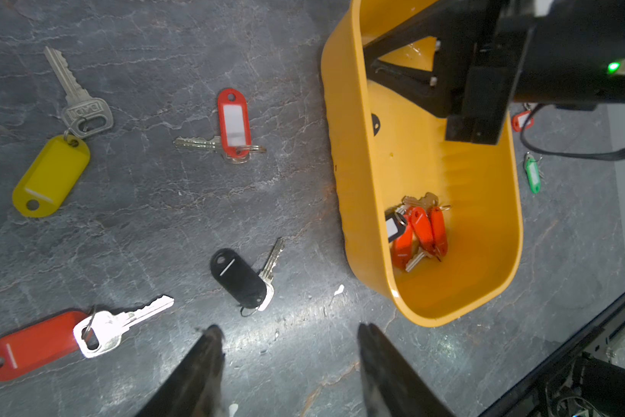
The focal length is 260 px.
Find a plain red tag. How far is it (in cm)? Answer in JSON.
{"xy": [42, 343], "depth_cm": 14.4}
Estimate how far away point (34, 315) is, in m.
0.145
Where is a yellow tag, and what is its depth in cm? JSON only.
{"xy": [47, 182], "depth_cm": 14.8}
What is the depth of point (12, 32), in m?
0.146
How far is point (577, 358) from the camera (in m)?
0.370
